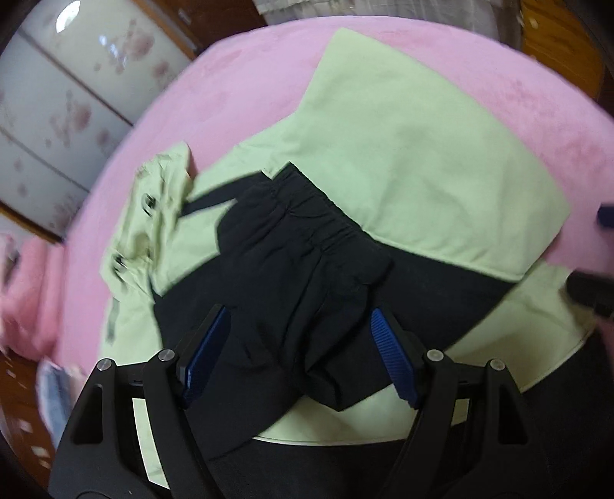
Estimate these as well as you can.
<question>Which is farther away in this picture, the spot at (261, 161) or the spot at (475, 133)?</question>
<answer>the spot at (261, 161)</answer>
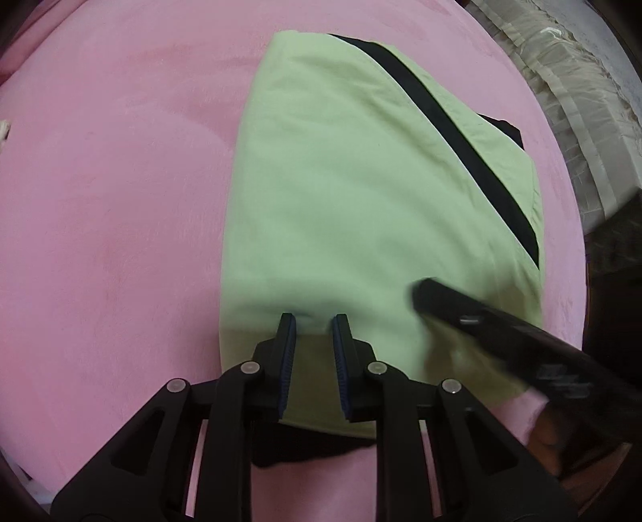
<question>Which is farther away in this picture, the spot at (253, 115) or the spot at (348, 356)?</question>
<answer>the spot at (253, 115)</answer>
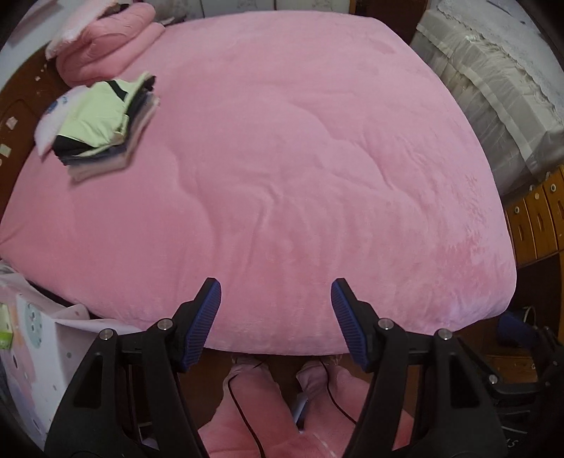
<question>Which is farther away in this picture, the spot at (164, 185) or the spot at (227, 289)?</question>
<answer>the spot at (164, 185)</answer>
